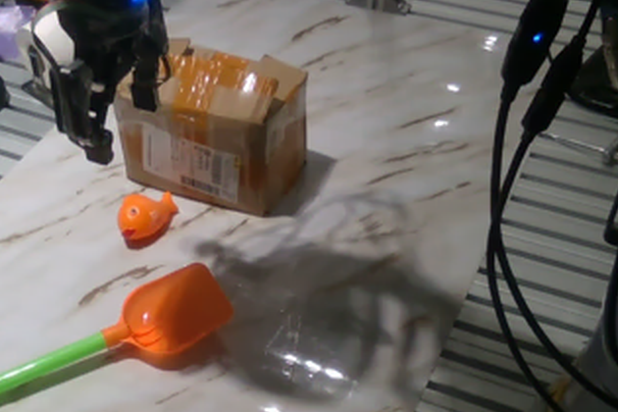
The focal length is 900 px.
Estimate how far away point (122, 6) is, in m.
0.71
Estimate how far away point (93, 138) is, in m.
0.79
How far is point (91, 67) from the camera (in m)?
0.74
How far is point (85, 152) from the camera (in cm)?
80.0
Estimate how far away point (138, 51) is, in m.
0.78
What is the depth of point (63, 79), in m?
0.73
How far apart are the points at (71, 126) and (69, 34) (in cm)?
7.4
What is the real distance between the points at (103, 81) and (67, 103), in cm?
4.2
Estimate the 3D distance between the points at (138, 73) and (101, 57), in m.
0.10
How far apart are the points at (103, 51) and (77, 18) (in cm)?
3.9
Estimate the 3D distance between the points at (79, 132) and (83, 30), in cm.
8.3
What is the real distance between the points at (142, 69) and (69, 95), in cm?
12.2
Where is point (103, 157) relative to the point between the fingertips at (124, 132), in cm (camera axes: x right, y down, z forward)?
-1.5, 3.0, -3.6
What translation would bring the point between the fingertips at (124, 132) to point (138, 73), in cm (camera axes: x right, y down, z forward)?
1.3, -5.5, 0.0
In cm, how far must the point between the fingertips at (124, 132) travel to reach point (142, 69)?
6.0
